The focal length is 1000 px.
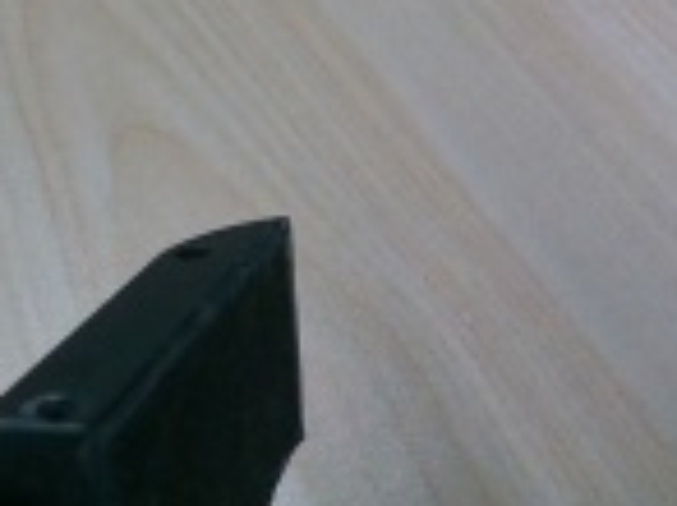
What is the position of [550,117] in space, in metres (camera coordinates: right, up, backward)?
(0.032, 0.020, -0.148)

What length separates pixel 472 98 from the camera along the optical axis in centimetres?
15.3

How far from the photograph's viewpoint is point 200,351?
79 millimetres

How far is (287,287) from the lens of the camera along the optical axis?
0.313 feet

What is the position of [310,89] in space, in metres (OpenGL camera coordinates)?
(-0.004, 0.026, -0.162)

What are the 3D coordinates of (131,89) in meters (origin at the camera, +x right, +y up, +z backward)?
(-0.032, 0.026, -0.171)

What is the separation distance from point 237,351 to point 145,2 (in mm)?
111

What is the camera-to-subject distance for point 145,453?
0.07m

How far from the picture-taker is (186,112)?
0.542ft

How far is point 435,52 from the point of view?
0.16 metres

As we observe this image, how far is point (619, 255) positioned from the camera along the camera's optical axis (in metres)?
0.13

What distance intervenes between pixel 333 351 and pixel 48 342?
40 millimetres

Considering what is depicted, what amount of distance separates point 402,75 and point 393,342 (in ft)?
0.15

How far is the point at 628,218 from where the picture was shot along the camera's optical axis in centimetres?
13.6

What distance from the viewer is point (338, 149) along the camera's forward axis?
154 millimetres

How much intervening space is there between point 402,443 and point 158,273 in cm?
5.0

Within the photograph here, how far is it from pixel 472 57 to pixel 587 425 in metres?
0.06
